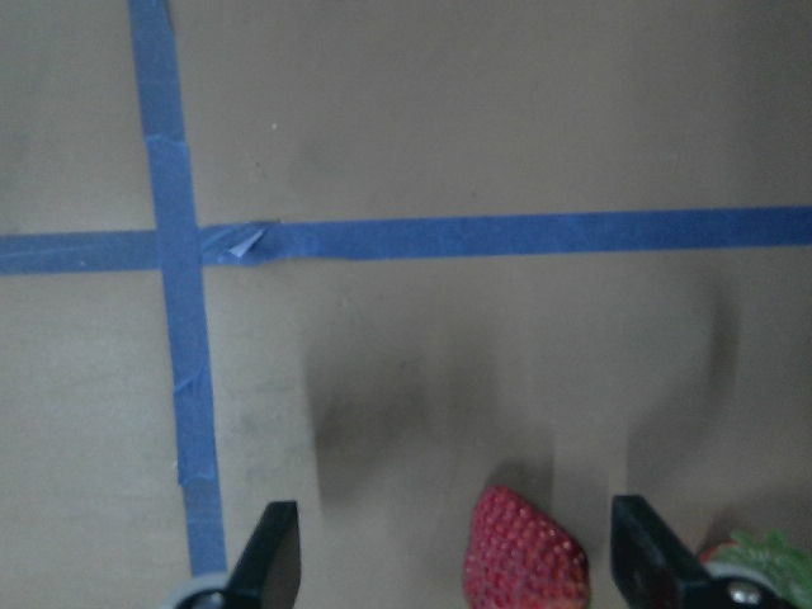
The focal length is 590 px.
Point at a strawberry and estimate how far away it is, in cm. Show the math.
Location: (525, 563)
Endpoints: (468, 547), (580, 547)
Size in pixels = 580 − 468 = 112 px
Real size ≈ 2.7 cm
Distance from the camera = focal length × real size / size in pixels = 590 × 2.7 / 112 = 14.2 cm
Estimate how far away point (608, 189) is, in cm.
14.5
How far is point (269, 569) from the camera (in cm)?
11.8
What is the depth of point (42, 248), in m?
0.146
